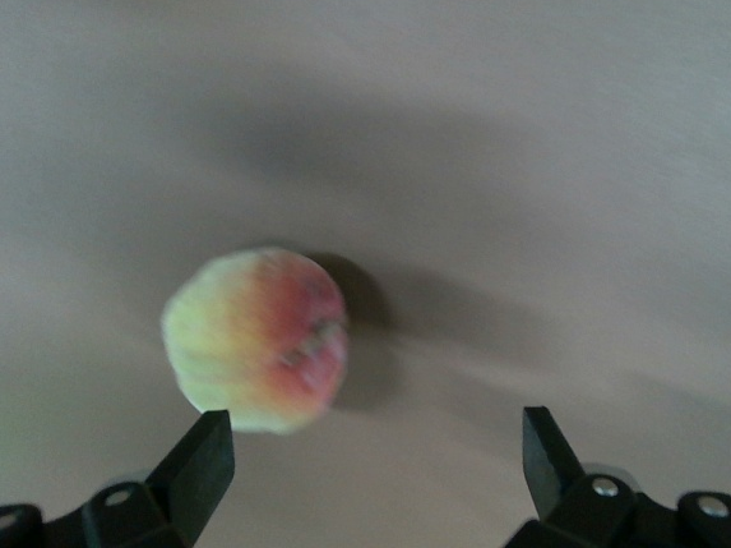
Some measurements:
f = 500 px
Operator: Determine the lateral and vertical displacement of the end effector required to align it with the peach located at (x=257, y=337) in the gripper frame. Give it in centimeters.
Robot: 4.9 left / 2.0 up
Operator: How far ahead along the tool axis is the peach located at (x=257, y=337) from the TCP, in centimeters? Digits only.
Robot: 3.0
